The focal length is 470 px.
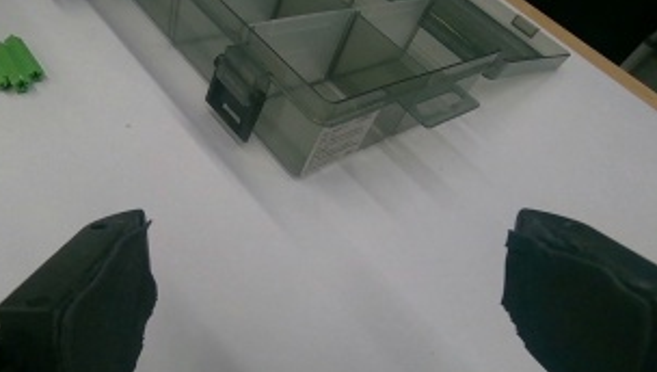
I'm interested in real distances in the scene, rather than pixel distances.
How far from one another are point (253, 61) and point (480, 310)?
129mm

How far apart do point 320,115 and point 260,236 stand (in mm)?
49

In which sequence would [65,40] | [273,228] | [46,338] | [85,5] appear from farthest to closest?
[85,5] > [65,40] > [273,228] > [46,338]

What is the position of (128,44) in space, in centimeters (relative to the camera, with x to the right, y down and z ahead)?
(-9.4, -6.6, 21.5)

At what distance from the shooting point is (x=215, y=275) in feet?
0.50

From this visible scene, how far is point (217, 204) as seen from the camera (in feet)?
0.57

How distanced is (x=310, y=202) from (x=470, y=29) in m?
0.14

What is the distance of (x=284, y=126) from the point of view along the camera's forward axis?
18.5cm

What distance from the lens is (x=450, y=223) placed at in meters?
0.21

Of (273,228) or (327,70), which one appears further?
(327,70)

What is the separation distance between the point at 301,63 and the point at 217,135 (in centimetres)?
5.6

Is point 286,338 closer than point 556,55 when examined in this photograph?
Yes

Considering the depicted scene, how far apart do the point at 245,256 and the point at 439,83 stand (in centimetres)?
11.6

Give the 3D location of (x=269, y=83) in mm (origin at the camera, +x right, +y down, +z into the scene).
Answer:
(-23, -38, 176)

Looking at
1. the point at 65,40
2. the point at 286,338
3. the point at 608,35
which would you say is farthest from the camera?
the point at 608,35

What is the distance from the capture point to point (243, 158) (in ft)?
0.63

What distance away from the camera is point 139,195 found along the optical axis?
16.2 cm

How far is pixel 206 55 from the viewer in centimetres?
20.5

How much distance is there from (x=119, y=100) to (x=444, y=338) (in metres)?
0.16

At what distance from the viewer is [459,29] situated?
0.26 meters

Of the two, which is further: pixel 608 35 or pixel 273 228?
pixel 608 35

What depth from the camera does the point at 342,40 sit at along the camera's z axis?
9.01 inches

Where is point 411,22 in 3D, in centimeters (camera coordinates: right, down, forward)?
(4.4, -8.8, 26.4)
